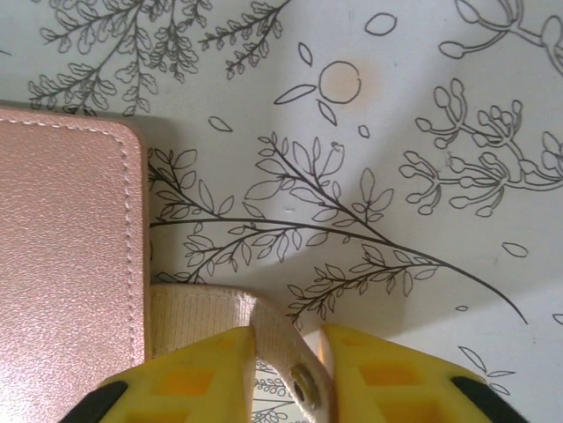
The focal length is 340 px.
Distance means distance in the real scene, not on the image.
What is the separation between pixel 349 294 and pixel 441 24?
6.5 centimetres

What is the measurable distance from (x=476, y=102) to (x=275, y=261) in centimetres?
5.8

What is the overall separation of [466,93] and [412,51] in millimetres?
15

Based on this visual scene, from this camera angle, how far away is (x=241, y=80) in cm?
7.5

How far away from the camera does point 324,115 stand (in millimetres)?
76

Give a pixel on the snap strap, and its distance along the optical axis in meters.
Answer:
(198, 318), 0.091 meters

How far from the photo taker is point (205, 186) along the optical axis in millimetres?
82

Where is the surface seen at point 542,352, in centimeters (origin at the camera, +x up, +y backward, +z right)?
(-3.8, -9.2, 7.0)

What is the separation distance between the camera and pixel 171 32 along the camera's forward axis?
0.072m

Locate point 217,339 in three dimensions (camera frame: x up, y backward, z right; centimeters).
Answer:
(-3.0, -8.1, -1.6)

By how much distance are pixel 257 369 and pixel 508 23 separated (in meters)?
0.103

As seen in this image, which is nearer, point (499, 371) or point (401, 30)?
point (401, 30)

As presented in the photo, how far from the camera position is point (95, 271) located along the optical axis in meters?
0.086

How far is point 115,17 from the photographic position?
7.2cm

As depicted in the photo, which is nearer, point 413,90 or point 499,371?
point 413,90

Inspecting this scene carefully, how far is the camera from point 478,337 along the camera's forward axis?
92mm

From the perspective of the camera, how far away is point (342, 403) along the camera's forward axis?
0.064 m
